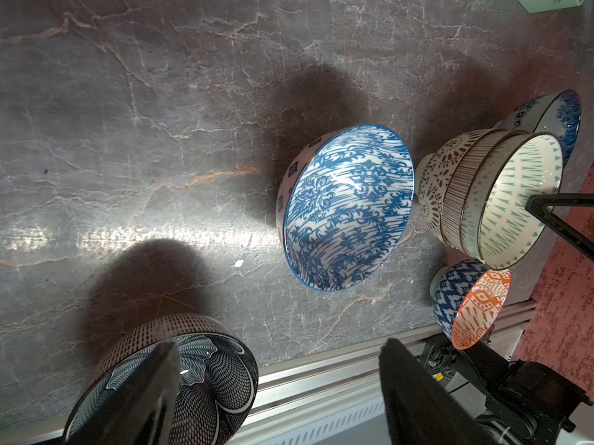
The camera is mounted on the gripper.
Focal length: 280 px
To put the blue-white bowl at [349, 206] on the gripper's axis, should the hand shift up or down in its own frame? down
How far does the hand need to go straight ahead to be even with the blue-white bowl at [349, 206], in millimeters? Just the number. 157
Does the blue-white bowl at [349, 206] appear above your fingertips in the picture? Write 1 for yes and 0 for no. 1
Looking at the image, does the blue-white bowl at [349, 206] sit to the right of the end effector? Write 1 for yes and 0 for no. 1
